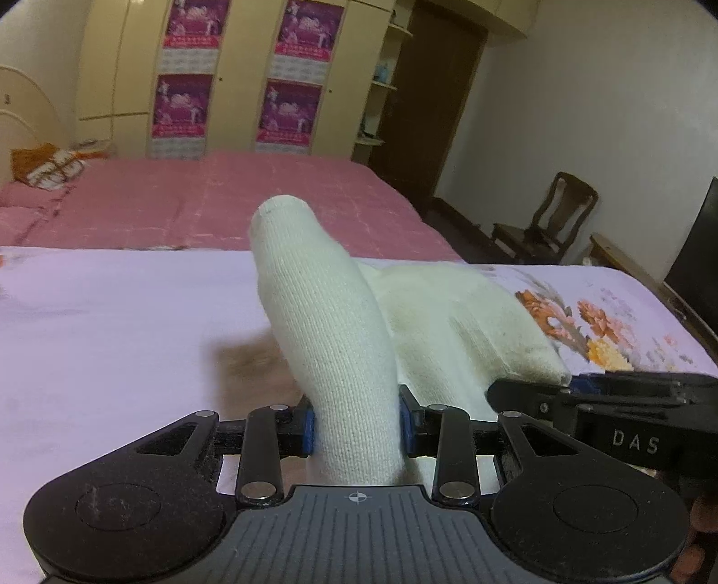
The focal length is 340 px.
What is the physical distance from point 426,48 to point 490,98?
0.774 metres

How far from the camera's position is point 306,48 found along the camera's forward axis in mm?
1855

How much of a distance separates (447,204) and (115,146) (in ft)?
10.269

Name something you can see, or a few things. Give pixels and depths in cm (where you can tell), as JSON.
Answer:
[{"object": "dark screen", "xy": [697, 251]}, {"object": "white knitted sock", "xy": [339, 332]}, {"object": "lilac flowered sheet", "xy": [109, 314], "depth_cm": 26.2}, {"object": "wooden chair", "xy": [547, 219], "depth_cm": 229.2}, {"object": "pink quilt", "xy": [249, 201], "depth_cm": 117.8}]

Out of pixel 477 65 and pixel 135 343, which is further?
pixel 477 65

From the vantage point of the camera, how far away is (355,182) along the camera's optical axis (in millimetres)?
1687

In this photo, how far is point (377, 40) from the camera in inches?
76.59

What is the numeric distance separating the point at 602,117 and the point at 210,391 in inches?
109.47

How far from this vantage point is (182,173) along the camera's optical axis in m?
1.417

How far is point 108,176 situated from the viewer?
1.268m

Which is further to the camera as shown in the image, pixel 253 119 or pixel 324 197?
pixel 253 119

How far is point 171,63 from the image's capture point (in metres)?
1.577

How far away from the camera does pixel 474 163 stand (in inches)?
120.68

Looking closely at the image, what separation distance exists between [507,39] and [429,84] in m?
0.972

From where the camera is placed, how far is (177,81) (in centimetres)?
167.3

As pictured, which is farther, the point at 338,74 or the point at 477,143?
the point at 477,143

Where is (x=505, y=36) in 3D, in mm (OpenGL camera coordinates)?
(1400, 2489, -2355)

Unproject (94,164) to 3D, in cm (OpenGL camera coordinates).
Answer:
(-144.9, 72.8, -134.6)
